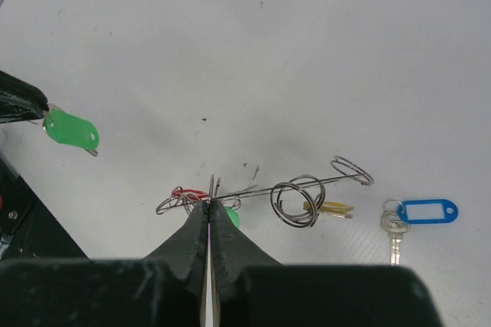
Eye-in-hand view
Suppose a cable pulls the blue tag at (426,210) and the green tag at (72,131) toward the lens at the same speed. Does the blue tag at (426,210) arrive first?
No
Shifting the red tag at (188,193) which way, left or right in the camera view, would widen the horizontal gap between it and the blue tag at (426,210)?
Left
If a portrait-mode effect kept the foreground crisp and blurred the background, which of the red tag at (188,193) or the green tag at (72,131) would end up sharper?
The green tag
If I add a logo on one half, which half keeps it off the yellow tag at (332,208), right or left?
Left
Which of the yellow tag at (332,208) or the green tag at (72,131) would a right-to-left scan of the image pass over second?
The green tag
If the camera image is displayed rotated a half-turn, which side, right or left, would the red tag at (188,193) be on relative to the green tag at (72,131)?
Left
